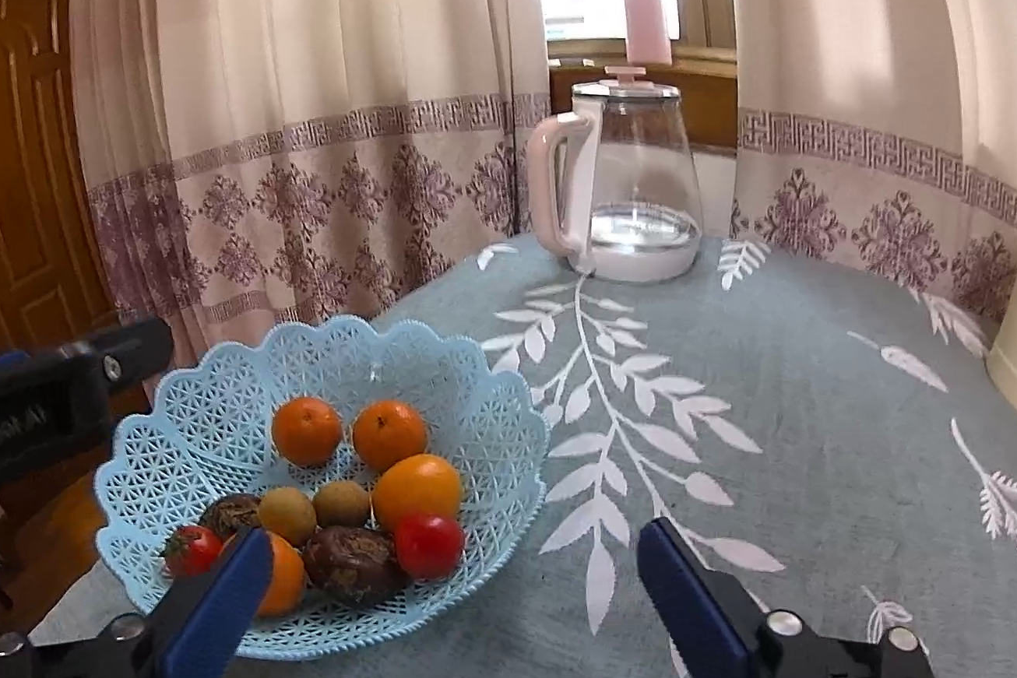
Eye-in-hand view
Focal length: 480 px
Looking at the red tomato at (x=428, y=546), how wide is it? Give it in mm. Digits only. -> 28
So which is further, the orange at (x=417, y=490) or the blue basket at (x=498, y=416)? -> blue basket
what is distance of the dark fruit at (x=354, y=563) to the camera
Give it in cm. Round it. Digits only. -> 18
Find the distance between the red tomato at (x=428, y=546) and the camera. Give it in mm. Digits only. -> 182
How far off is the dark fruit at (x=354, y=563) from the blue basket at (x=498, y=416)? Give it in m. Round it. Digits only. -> 0.11
